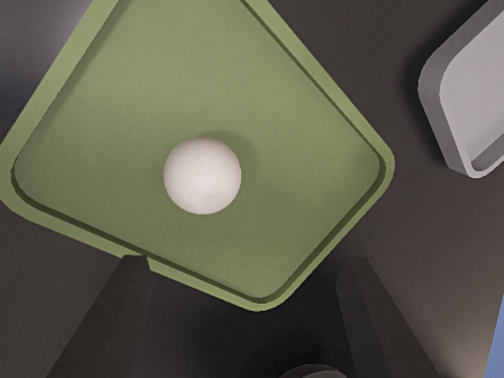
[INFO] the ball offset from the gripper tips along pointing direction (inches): 2.3
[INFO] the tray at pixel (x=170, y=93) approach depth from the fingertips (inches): 4.0
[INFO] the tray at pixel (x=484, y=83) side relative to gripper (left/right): right
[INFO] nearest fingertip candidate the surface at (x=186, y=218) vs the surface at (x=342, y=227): surface at (x=186, y=218)
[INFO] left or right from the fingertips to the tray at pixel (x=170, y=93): left
